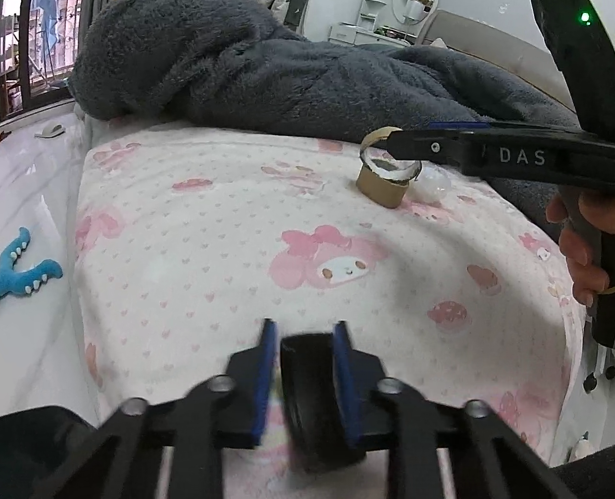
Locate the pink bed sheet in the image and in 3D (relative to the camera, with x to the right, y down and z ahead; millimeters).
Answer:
(211, 235), at (-55, -8, 162)

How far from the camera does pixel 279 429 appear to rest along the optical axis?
97 mm

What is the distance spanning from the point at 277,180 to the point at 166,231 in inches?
3.84

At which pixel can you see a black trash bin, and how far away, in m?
(316, 397), 0.096 m

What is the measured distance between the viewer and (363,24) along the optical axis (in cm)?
201.6

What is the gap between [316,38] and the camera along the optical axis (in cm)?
204.0

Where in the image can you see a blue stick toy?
(0,287)

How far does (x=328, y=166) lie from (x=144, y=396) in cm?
23.9

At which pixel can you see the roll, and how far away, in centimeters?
[381,187], 23.5 centimeters

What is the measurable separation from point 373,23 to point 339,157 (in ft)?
8.321

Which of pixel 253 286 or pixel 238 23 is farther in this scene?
pixel 238 23

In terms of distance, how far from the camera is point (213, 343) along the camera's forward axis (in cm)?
11.7

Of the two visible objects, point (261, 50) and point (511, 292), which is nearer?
point (511, 292)

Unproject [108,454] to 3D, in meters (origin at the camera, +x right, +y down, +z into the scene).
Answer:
(-0.050, 0.051, 0.047)

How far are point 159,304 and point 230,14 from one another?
0.904 ft

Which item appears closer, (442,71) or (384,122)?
(384,122)

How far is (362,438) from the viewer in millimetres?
63

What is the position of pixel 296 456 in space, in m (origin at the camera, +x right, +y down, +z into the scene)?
(-0.004, 0.078, 0.091)

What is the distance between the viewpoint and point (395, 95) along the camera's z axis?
1.004 ft

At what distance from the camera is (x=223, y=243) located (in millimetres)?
158

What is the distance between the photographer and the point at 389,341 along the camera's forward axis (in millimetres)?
132
